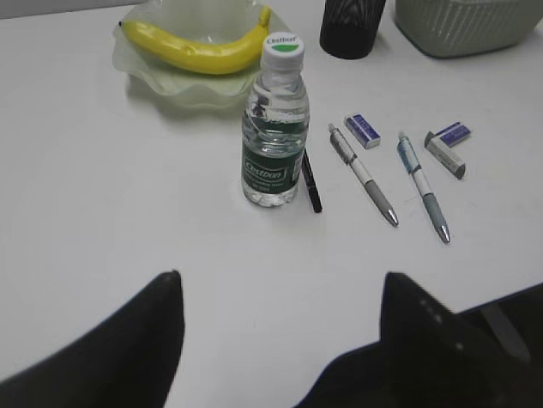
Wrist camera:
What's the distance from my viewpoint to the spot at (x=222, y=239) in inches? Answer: The depth is 15.8 inches.
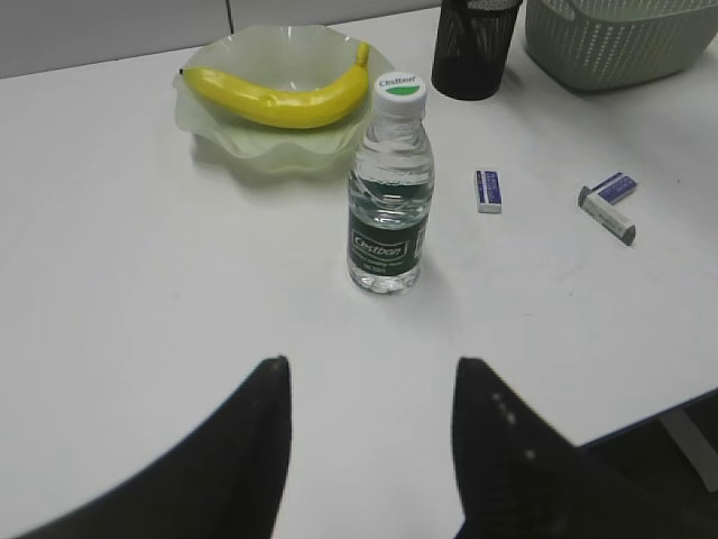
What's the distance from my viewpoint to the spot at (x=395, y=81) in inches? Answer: The depth is 12.6 inches.
